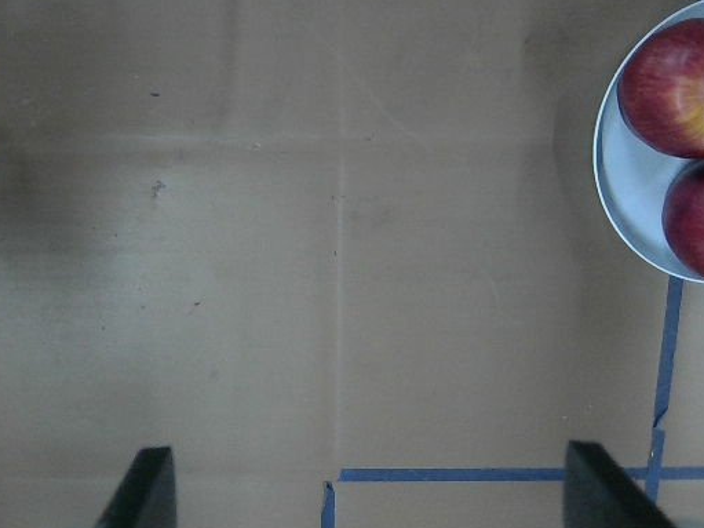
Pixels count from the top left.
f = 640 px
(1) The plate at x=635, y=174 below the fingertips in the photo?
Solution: No.
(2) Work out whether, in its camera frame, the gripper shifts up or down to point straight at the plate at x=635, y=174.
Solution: The gripper should go up.
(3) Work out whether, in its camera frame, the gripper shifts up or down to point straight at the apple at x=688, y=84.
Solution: The gripper should go up.
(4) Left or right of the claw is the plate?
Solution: The plate? right.
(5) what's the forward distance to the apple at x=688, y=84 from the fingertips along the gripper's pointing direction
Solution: About 7.8 inches along the axis.
